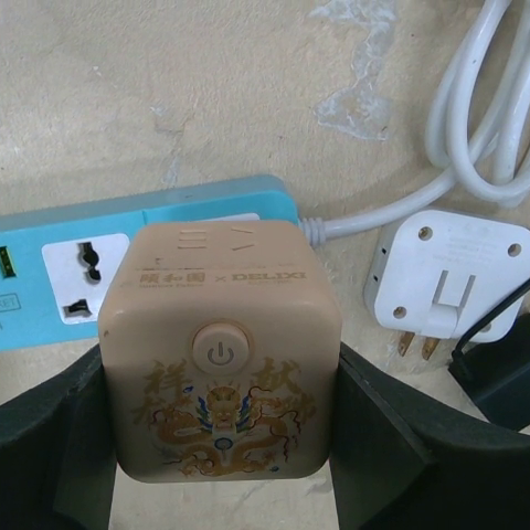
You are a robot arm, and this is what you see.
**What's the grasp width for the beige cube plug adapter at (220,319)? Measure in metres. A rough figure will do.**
roughly 0.06 metres

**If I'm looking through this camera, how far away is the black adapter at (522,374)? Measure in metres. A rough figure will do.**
roughly 0.21 metres

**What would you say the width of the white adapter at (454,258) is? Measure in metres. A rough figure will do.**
roughly 0.06 metres

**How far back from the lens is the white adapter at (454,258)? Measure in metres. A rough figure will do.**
roughly 0.20 metres

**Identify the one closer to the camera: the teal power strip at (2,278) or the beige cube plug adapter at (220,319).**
the beige cube plug adapter

